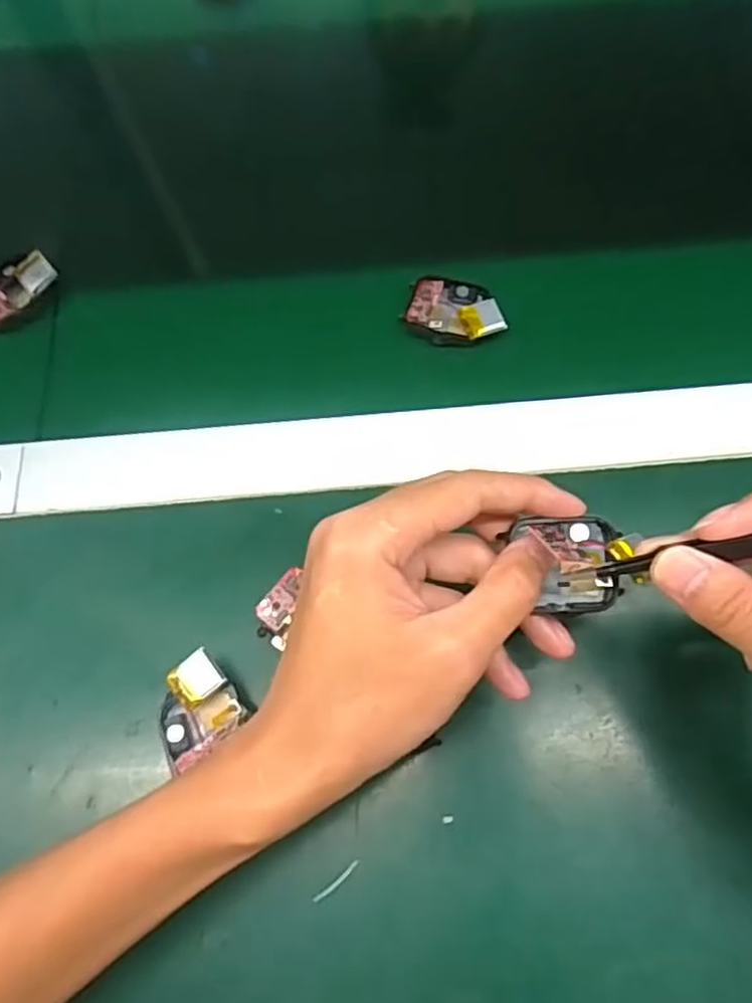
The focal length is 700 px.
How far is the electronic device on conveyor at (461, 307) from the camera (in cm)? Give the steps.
Edges: (405, 306), (508, 327)
Actual size: about 5.7 cm
Size in the image = sqrt((508 - 405)^2 + (327 - 306)^2) = 105 px
Distance from the camera = focal length * actual size / size in the image = 700 * 5.7 / 105 = 38.0 cm
